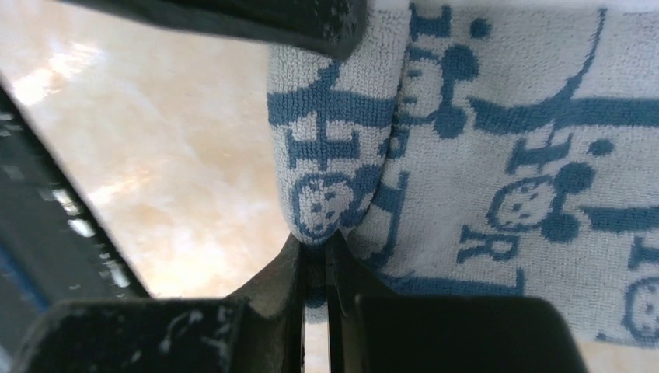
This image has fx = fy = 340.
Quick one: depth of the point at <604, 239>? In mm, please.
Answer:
123 mm
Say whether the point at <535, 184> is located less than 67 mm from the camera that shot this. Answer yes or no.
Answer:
no
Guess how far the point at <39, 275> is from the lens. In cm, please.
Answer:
19.3 cm
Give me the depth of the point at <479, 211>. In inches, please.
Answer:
5.0 in
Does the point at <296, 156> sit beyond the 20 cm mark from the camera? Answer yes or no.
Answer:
no
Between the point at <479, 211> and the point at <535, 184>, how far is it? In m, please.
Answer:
0.021 m
